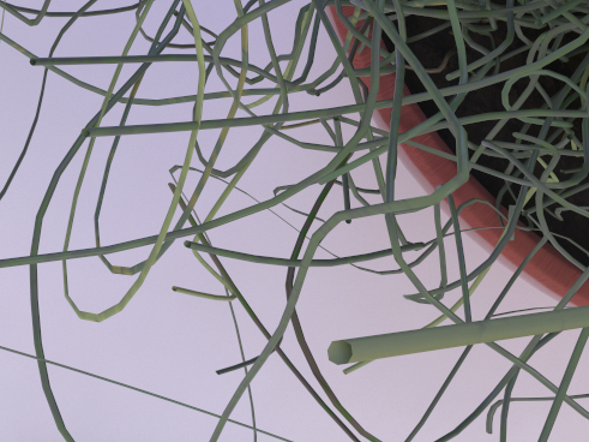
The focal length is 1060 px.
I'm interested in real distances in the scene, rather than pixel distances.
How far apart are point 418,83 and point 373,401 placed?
0.13m

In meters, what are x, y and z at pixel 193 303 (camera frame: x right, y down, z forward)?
(-0.03, 0.03, 0.33)

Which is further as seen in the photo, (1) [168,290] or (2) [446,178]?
(1) [168,290]

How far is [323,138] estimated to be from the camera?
1.09 feet

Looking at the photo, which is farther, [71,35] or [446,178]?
[71,35]

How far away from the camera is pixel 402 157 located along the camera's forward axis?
0.23 meters

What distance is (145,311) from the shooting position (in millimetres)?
336

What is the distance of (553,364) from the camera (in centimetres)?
33

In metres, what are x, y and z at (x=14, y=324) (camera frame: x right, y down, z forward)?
(-0.09, 0.03, 0.34)

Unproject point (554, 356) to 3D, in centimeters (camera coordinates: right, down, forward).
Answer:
(8, 4, 33)

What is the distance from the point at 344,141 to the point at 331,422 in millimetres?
88

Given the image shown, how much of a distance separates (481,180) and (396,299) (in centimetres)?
10

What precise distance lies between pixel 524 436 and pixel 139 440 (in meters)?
0.12

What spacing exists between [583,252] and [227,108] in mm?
139

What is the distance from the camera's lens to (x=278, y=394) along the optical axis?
0.33m

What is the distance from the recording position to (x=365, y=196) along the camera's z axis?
331 millimetres

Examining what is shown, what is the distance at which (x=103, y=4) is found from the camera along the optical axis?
0.34 metres

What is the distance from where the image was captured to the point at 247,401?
0.33 meters

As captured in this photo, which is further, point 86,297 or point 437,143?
point 86,297

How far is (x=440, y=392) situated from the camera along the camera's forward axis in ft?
0.69
